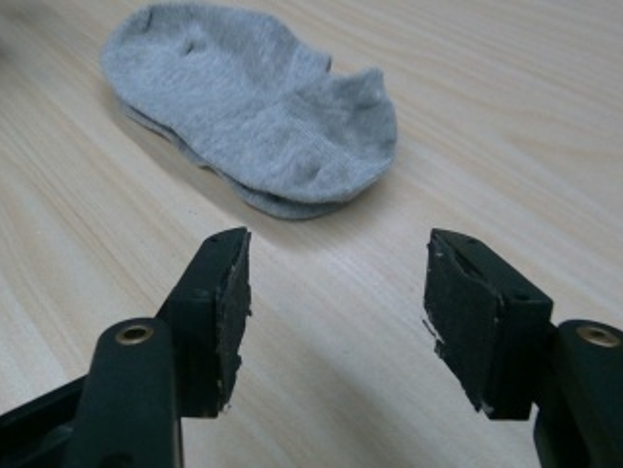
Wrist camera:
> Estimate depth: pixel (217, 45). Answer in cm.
about 21.6cm
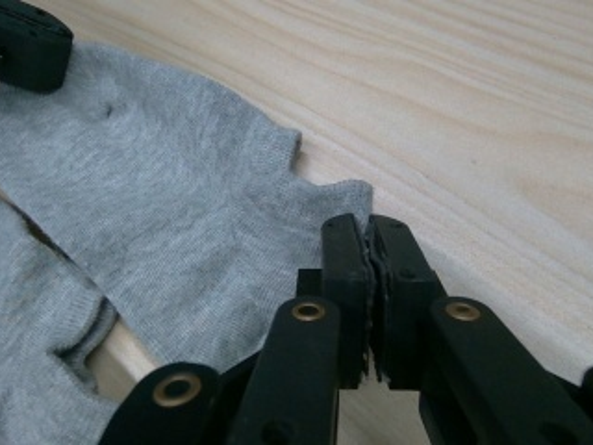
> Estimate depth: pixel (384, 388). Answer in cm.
about 10.6cm
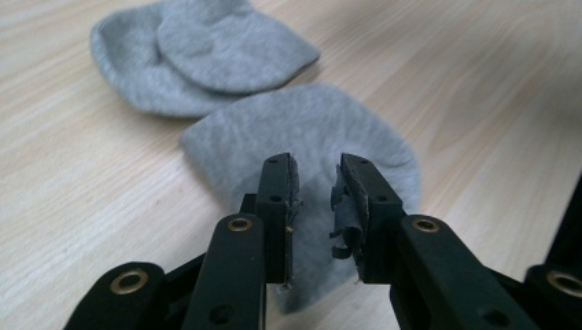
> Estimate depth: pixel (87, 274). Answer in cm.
about 10.1cm
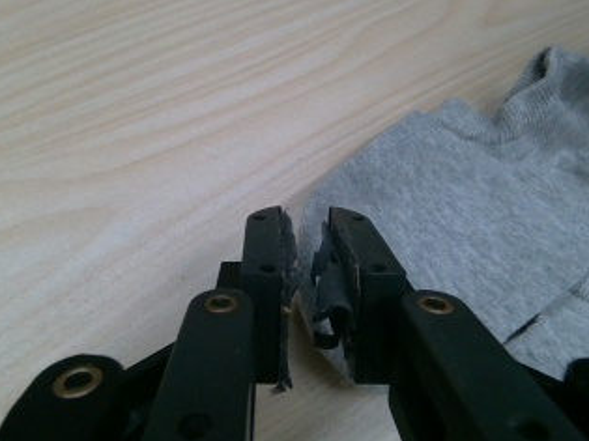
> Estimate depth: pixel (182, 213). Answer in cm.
about 13.1cm
